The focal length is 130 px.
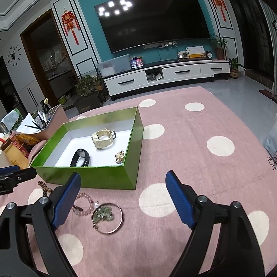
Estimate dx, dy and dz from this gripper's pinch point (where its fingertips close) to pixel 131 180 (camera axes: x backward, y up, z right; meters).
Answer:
(-0.089, -0.036, 0.001)

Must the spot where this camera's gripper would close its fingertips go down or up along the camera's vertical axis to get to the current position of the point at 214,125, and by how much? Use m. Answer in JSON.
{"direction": "up", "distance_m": 0.072}

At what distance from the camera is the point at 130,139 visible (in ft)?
0.792

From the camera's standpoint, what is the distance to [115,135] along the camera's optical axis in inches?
14.88

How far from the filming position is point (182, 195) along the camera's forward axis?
81 millimetres

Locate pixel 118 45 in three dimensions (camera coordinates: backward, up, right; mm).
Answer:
(-1623, 1419, -270)

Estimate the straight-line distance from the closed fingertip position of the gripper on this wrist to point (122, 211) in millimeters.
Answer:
122

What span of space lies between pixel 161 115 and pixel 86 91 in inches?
71.70

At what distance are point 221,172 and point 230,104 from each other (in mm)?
1347

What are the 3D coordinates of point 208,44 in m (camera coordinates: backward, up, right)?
(-1.540, 1.565, 1.236)

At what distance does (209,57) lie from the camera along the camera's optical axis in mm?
1582

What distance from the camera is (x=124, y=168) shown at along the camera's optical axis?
0.643 feet

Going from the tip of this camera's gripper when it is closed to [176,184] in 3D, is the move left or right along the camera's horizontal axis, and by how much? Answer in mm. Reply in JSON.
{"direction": "right", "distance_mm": 43}

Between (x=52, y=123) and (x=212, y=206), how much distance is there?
2.057 ft

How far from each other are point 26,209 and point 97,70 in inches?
88.67

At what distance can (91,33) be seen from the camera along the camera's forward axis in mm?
1481

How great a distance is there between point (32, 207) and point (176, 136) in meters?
0.326

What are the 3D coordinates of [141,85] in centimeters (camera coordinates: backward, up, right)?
(-178.9, 75.2, 5.3)

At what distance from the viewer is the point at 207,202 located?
6.9 centimetres

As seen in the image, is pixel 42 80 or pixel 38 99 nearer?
pixel 42 80

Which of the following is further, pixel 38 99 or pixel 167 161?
pixel 38 99

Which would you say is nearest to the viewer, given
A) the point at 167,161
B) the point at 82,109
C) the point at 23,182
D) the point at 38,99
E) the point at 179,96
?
the point at 167,161

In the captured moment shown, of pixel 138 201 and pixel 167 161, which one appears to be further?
pixel 167 161

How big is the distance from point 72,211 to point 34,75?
2.855m

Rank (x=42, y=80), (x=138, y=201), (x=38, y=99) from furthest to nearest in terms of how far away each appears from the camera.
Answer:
1. (x=38, y=99)
2. (x=42, y=80)
3. (x=138, y=201)

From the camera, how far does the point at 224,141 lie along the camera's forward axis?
0.881 ft

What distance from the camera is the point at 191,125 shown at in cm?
34.9
